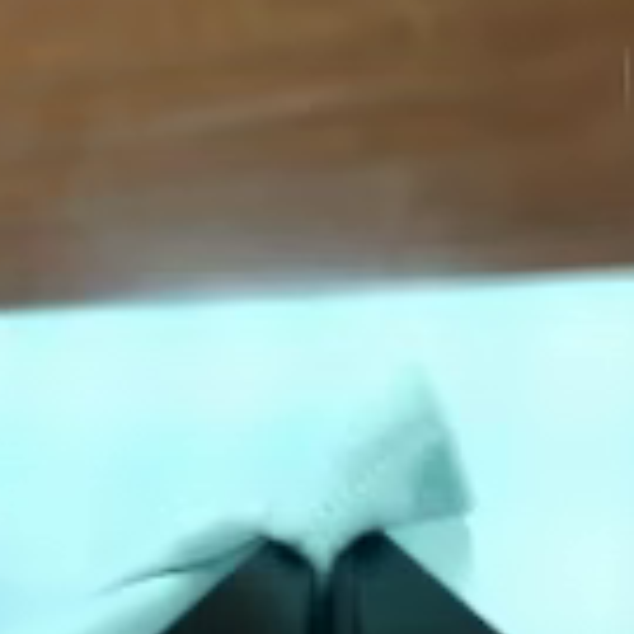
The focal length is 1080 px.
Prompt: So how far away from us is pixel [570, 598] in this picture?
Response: 0.392 metres from the camera.

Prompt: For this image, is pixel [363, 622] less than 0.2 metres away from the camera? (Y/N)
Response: Y

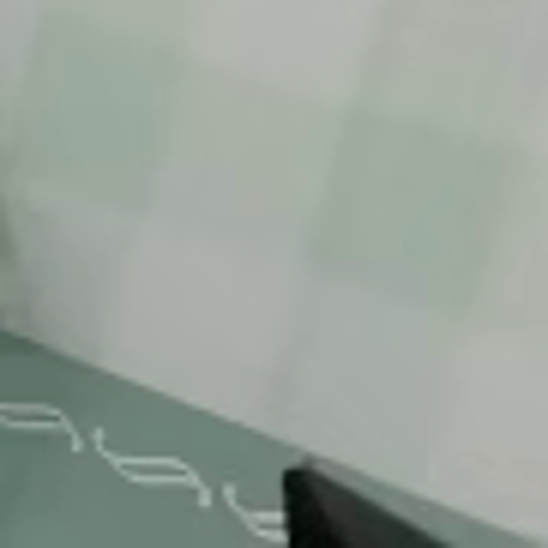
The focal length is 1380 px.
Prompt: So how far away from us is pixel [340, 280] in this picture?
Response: 0.318 metres from the camera.

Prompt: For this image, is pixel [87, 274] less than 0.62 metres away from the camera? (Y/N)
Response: Y

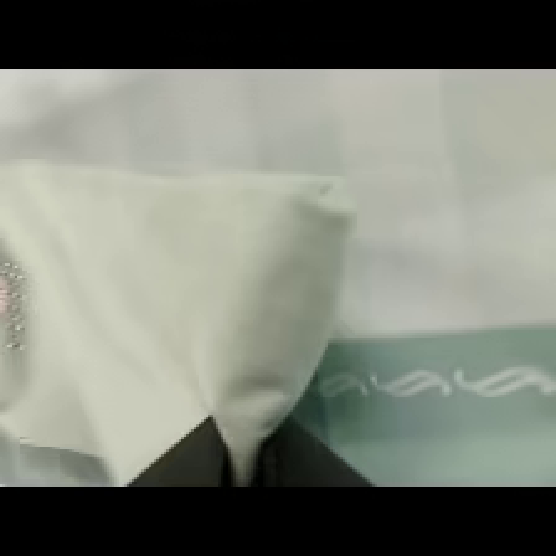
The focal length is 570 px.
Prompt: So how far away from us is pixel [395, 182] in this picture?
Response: 0.191 metres from the camera.

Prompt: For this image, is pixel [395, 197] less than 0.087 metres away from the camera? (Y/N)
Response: N

